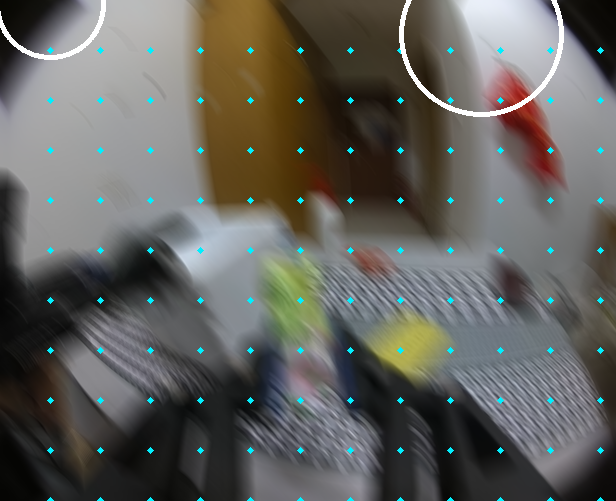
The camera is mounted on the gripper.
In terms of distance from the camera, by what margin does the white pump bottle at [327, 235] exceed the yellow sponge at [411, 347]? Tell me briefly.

Roughly 0.186 m farther from the camera.

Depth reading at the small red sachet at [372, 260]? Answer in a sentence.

The depth is 0.468 m.

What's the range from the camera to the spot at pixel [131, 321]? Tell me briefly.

About 0.379 m.

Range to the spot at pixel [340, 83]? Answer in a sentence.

I'd say 3.000 m.

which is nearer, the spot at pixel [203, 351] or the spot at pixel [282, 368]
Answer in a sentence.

I'd say the spot at pixel [282, 368].

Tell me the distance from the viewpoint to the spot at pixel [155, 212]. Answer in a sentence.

Its depth is about 1.196 m.

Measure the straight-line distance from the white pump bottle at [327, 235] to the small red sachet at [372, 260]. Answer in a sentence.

I'd say 0.107 m.

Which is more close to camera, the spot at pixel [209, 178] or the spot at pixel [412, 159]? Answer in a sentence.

That would be the spot at pixel [209, 178].

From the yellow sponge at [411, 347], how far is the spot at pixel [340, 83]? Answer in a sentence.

The distance is about 4.087 m.

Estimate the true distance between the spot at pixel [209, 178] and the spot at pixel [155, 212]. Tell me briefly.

0.554 m

